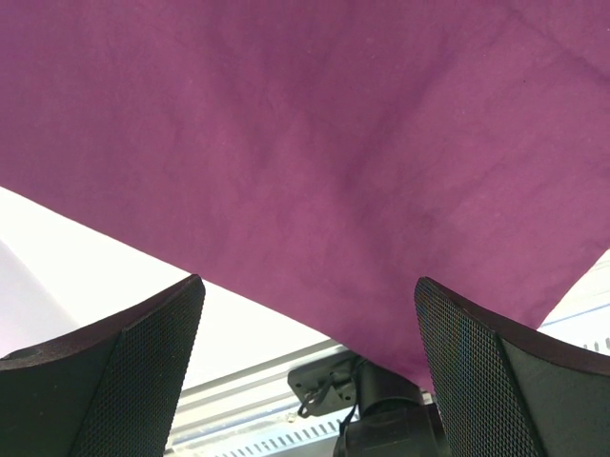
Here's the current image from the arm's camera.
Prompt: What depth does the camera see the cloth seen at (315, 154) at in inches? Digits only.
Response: 11.8

